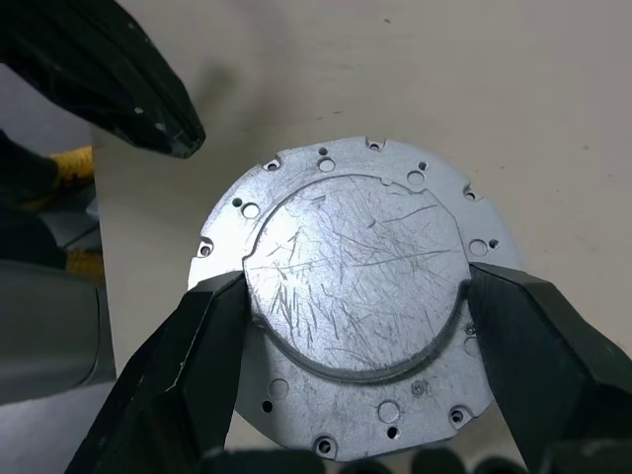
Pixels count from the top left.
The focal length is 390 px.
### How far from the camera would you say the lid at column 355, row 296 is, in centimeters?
~9.5 cm

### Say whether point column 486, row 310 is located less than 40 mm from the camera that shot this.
no

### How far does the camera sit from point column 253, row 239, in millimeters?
~106 mm

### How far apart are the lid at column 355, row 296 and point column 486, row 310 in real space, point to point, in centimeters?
~3.1 cm

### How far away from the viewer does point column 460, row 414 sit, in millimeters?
~88 mm

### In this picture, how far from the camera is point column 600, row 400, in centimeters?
~5.9 cm

